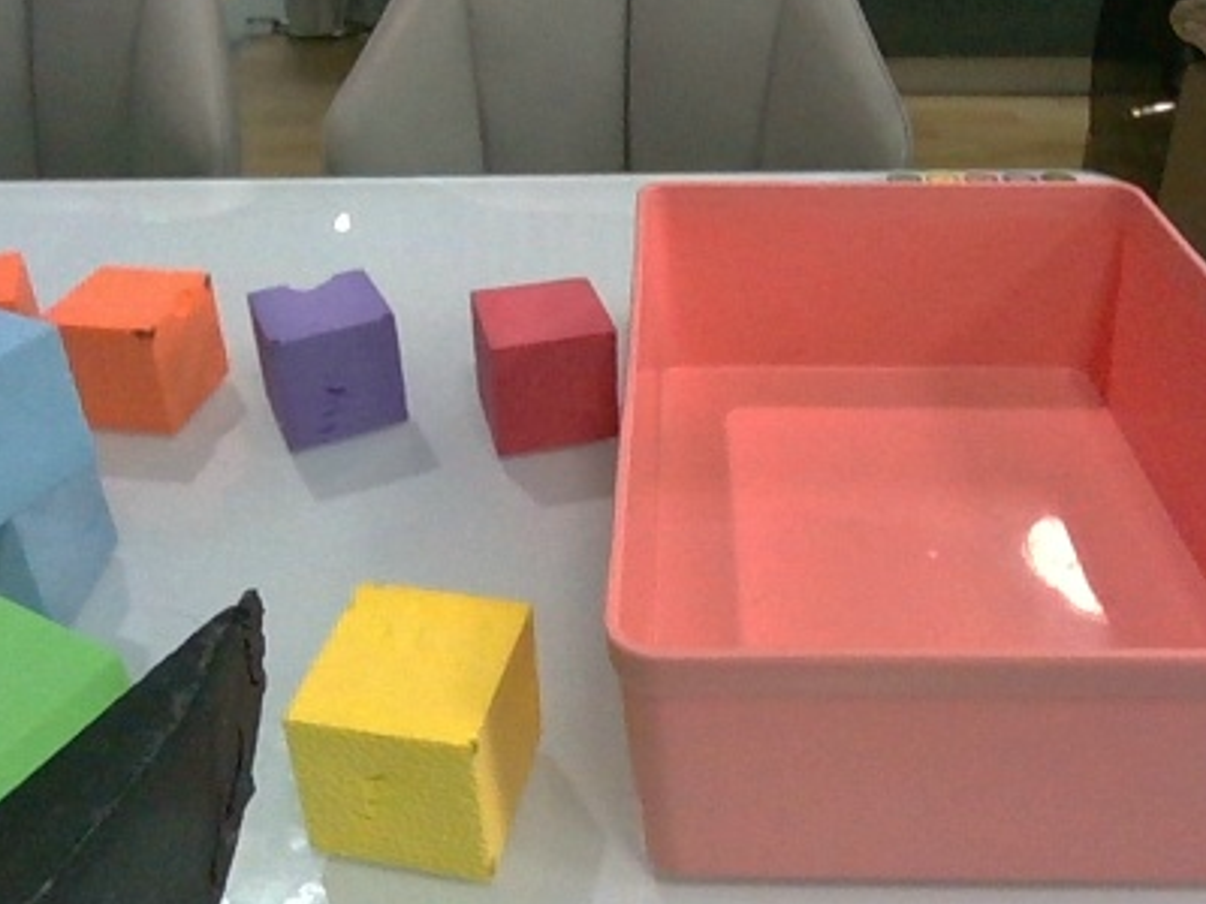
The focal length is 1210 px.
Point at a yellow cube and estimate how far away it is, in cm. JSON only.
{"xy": [414, 712], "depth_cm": 35.1}
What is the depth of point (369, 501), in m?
0.548
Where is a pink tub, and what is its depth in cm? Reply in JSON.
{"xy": [978, 474], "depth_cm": 55.3}
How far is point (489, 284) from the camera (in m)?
0.731
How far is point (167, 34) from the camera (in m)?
0.989
